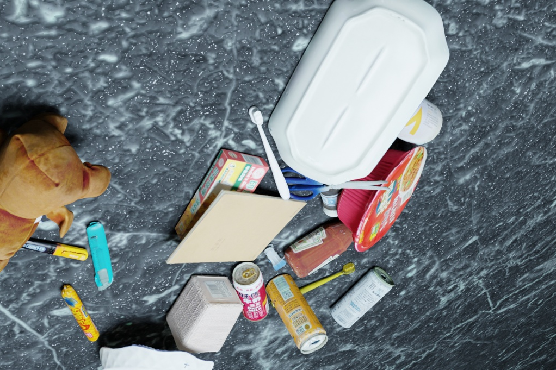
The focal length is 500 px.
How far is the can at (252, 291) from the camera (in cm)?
91.6
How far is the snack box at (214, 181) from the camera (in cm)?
74.1
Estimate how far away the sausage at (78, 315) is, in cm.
80.5
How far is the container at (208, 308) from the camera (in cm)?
87.6
